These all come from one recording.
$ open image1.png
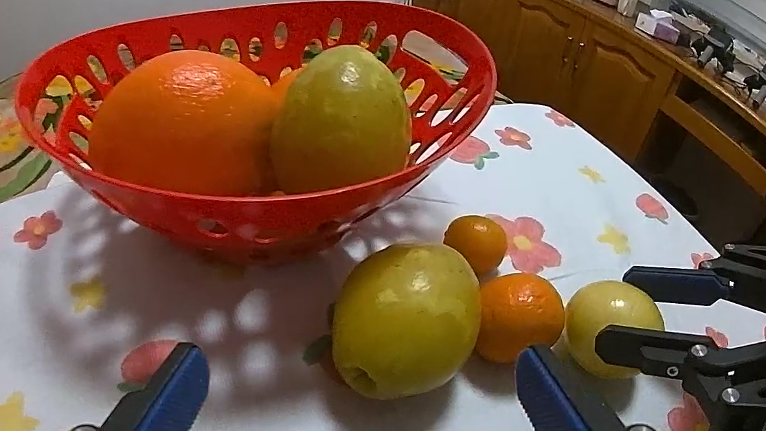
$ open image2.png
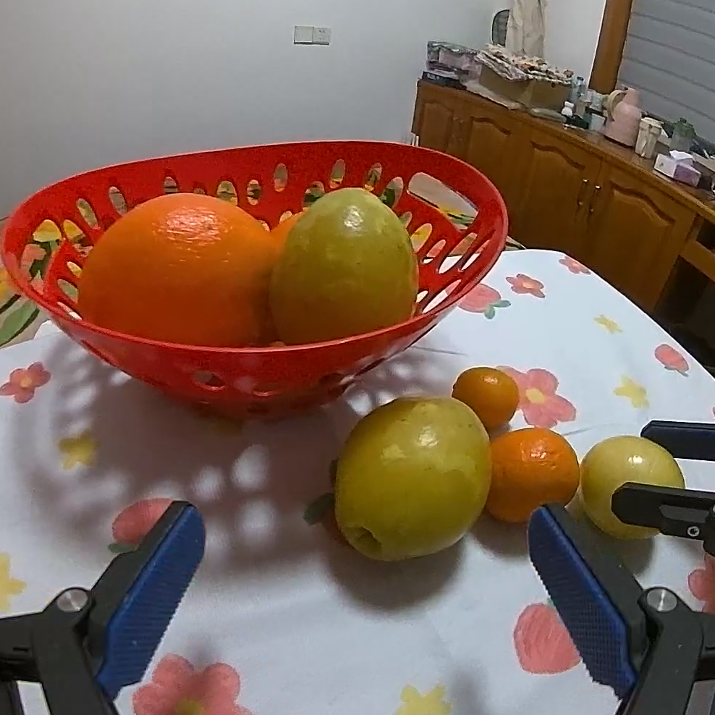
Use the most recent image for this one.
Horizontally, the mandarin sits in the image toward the left.
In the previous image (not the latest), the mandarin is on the left.
